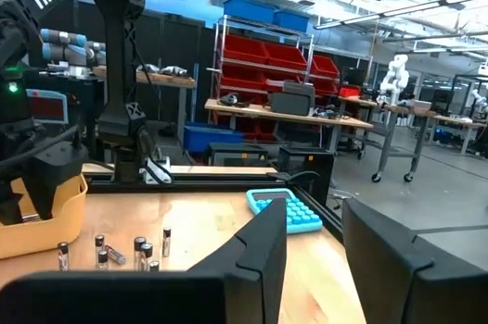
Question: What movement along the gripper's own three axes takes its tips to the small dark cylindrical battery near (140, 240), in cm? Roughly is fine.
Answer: Left by 19 cm, down by 17 cm and forward by 22 cm.

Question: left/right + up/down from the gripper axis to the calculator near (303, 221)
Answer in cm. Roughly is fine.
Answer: Right by 2 cm and down by 24 cm.

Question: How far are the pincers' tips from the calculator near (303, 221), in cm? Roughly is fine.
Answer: About 45 cm.

